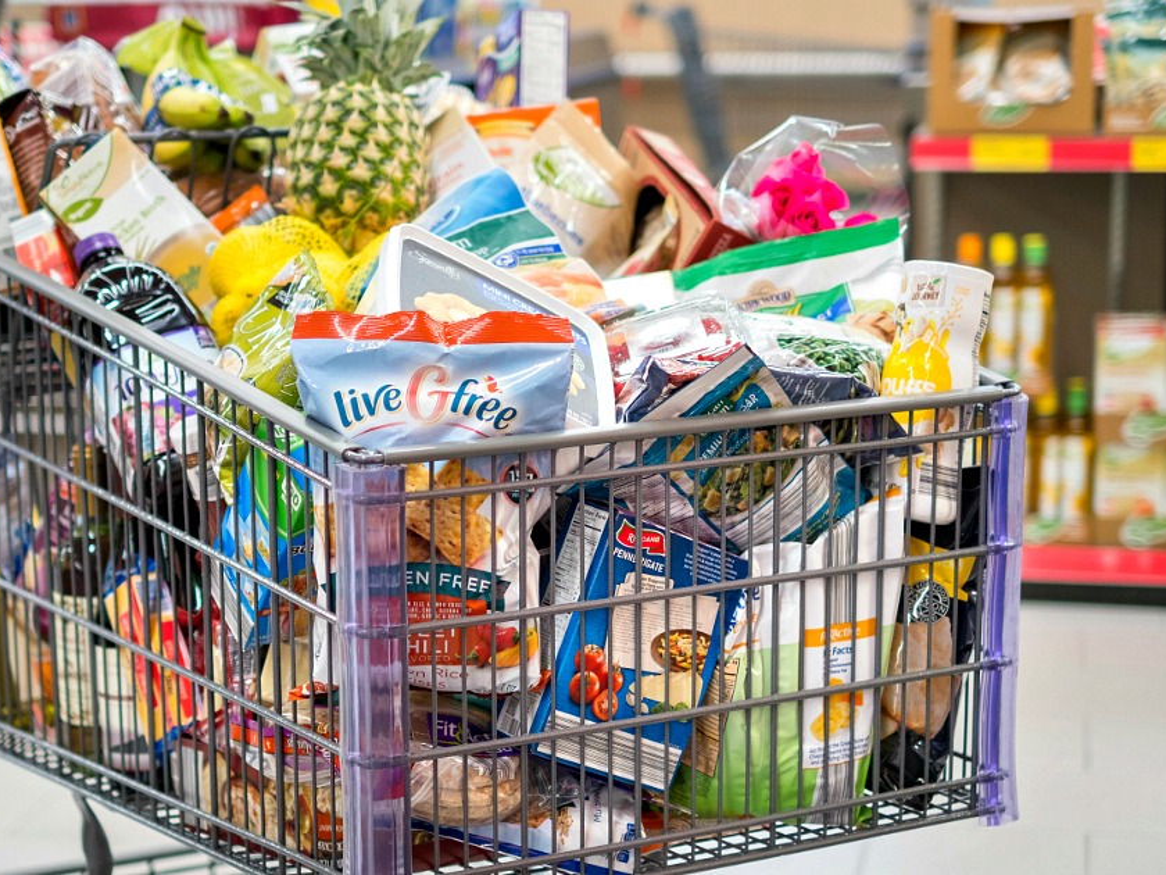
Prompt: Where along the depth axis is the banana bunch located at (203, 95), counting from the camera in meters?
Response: 2.04

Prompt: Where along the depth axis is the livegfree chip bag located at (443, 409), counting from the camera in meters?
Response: 1.46

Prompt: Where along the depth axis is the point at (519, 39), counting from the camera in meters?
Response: 2.22

